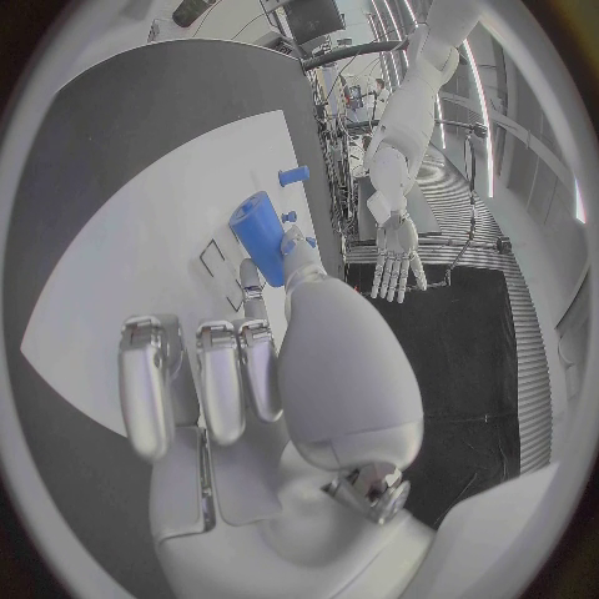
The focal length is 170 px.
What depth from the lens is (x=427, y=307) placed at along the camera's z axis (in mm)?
889

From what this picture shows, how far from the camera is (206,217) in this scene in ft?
0.408

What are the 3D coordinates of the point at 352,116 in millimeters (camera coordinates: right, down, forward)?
(369, -914, 782)

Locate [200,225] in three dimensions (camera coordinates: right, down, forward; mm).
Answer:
(-76, -47, 119)

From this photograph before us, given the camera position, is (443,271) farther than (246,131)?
Yes

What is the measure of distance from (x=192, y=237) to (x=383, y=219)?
0.331 metres

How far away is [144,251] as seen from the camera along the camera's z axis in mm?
81

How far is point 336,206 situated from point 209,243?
62.3 centimetres

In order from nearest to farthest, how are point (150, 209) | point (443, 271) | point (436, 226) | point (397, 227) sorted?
point (150, 209), point (397, 227), point (436, 226), point (443, 271)

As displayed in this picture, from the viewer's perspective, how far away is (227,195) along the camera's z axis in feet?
0.470

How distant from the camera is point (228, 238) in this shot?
148 mm

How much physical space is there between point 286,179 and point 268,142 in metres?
0.053

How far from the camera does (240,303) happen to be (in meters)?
0.162

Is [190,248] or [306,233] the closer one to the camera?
[190,248]

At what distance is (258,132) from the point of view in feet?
0.595

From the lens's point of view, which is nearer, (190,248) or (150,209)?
(150,209)

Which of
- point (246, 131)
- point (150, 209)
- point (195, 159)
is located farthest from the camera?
point (246, 131)

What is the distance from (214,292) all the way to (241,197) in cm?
8.6

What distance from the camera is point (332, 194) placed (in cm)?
58.7

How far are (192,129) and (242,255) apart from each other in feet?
0.361

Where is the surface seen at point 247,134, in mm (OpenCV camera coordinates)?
(-56, -160, 163)

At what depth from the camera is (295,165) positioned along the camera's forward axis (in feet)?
0.923

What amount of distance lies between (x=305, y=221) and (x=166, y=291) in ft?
0.909
